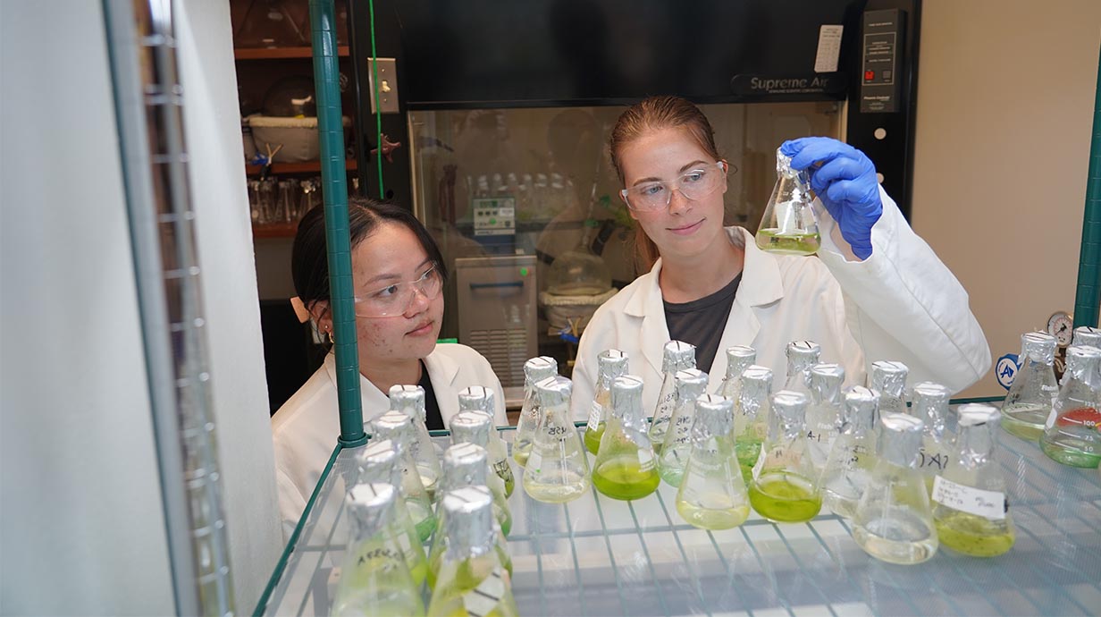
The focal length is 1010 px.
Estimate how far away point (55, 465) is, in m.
0.704
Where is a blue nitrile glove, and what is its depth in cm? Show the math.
Pixel: (841, 186)
Edges: (810, 137), (871, 255)
Size in the image = sqrt((871 - 810)^2 + (255 - 137)^2) = 133 px
True size: about 14.8 cm
Depth = focal length * true size / size in the image = 1010 * 14.8 / 133 = 112.4 cm
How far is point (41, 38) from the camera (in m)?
0.678
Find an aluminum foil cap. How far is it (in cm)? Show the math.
Pixel: (468, 521)
Edges: (468, 556), (469, 485)
Size in the image = sqrt((469 - 468)^2 + (556 - 485)^2) = 71 px
True size: about 4.9 cm
Depth = focal length * true size / size in the image = 1010 * 4.9 / 71 = 69.7 cm
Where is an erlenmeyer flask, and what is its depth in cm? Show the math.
Pixel: (973, 490)
Edges: (973, 555), (974, 403)
Size in the image = sqrt((974 - 973)^2 + (555 - 403)^2) = 152 px
True size: about 12.4 cm
Depth = focal length * true size / size in the image = 1010 * 12.4 / 152 = 82.4 cm
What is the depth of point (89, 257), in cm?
69.2
